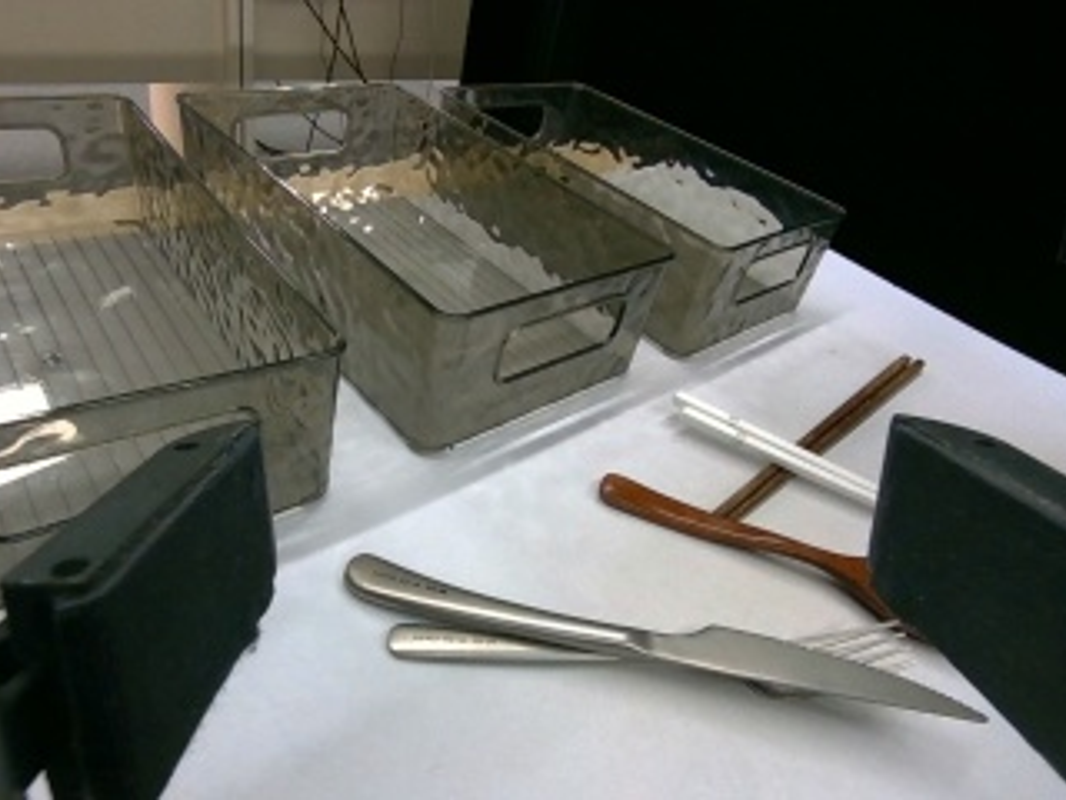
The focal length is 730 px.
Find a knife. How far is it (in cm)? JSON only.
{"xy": [734, 655], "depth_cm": 26.0}
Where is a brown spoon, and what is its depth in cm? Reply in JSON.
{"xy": [627, 495], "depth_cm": 32.8}
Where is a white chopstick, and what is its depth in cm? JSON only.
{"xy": [787, 455], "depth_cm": 37.9}
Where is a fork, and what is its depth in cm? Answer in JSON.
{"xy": [871, 645], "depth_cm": 29.7}
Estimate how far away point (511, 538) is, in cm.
30.3
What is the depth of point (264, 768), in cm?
21.3
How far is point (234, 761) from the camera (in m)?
0.212
